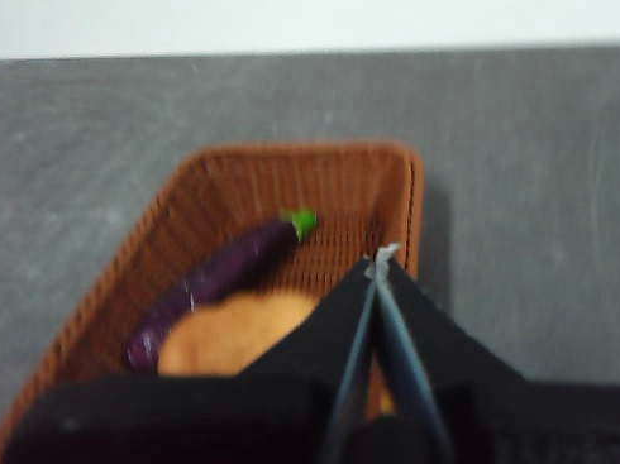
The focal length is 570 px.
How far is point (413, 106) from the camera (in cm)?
63.7
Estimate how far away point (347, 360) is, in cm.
8.3
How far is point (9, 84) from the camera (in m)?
0.754
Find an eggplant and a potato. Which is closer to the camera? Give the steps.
Eggplant: pixel (215, 281), depth ≈ 35.7 cm
Potato: pixel (228, 340), depth ≈ 29.9 cm
Compare the depths: 29.9 < 35.7
Answer: potato
